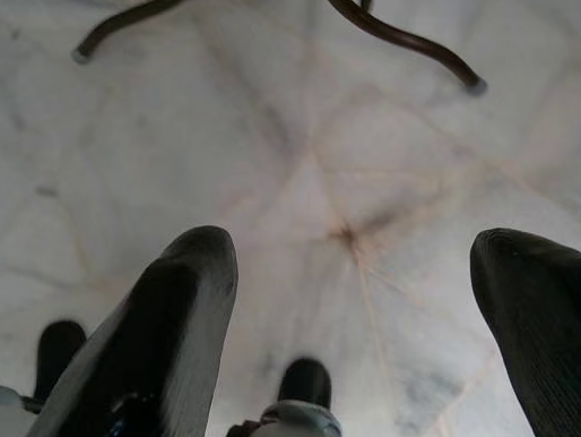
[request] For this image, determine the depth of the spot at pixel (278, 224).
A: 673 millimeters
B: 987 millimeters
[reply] A
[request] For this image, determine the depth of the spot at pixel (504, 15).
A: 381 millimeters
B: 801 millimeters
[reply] B
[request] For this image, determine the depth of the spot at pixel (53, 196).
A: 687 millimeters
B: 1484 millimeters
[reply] A
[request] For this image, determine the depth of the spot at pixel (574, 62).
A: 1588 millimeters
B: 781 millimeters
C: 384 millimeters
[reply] B
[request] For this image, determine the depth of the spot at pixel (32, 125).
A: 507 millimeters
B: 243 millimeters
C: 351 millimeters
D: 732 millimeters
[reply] D
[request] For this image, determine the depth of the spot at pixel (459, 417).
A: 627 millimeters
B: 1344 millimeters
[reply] A
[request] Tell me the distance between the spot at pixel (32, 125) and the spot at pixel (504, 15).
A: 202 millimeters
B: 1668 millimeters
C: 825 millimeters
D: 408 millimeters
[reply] C
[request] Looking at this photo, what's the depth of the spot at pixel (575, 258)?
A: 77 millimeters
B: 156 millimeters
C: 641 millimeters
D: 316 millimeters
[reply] A
